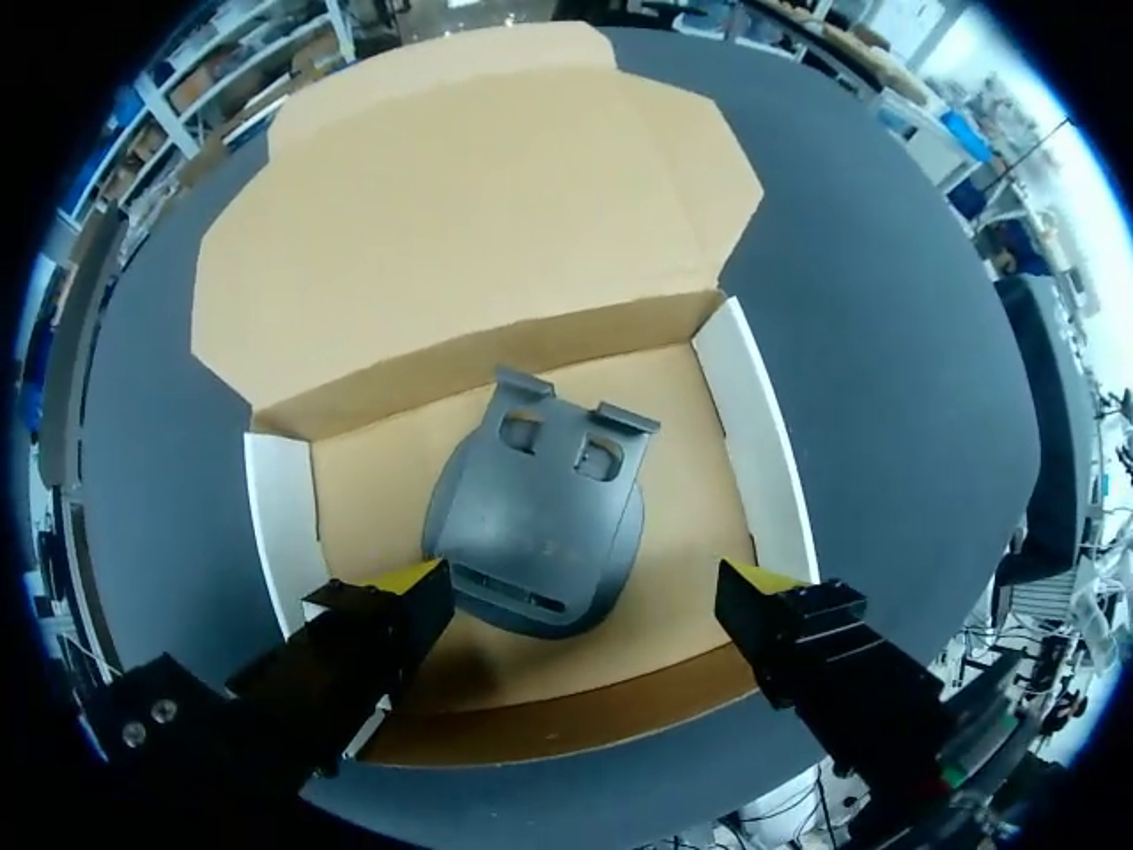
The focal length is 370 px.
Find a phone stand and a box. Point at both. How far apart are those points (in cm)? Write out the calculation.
Phone stand: at (531, 505), depth: about 13.7 cm
Box: at (756, 443), depth: about 13.7 cm
Gap in the image plane: about 9.1 cm
Depth gap = 13.7 - 13.7 = 0.0 cm
Total distance = sqrt(gap in the image plane^2 + depth gap^2) = sqrt(9.1^2 + 0.0^2) = 9.1 cm
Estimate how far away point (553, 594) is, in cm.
13.1
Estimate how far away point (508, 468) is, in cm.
13.9
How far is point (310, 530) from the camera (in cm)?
13.1
